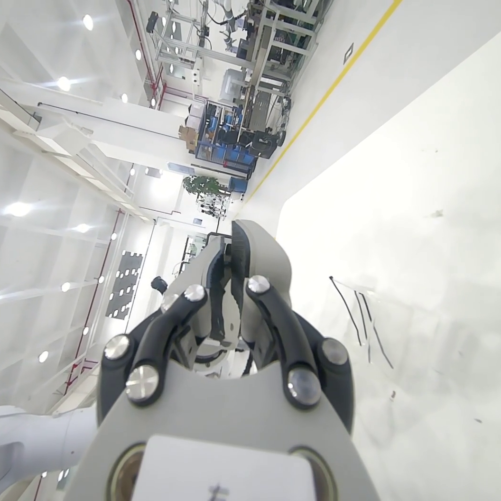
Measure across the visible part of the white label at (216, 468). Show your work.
Real size ≈ 3.6 cm
Opposite edges: (140, 468), (310, 468)
Size in the image = 310 - 140 = 170 px
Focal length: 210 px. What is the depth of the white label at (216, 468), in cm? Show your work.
Distance from the camera = focal length · real size / size in the image = 210 · 3.6 / 170 = 4.4 cm
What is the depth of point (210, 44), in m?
3.776
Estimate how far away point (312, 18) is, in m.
2.847
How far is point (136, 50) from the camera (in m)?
5.381
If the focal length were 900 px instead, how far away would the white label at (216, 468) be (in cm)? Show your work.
Distance from the camera = focal length · real size / size in the image = 900 · 3.6 / 170 = 19.1 cm
